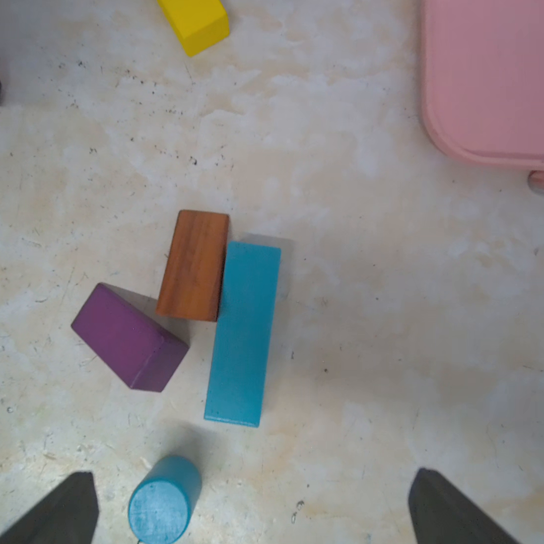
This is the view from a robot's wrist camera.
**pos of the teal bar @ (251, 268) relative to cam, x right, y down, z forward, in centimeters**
(-0.3, -1.1, 17.8)

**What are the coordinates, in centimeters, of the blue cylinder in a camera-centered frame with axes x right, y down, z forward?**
(-4.1, 8.8, 15.2)

